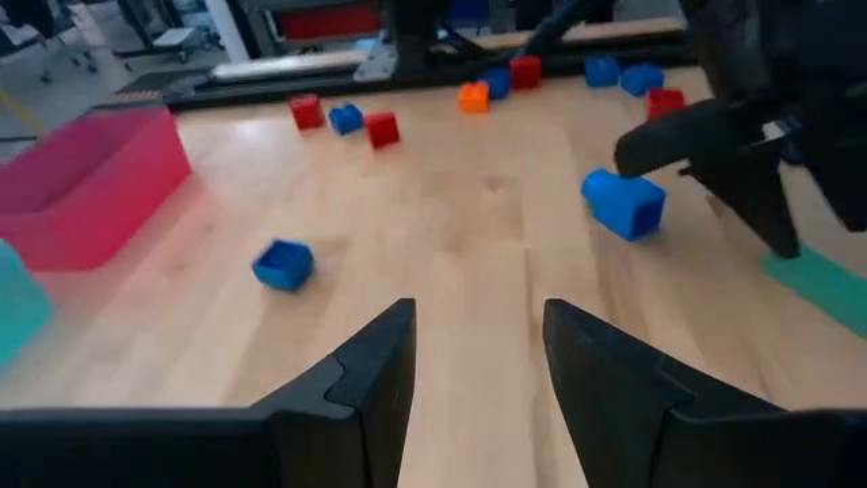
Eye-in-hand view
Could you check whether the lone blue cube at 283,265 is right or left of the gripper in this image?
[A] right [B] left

[B] left

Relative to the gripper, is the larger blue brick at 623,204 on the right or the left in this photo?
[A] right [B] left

[A] right

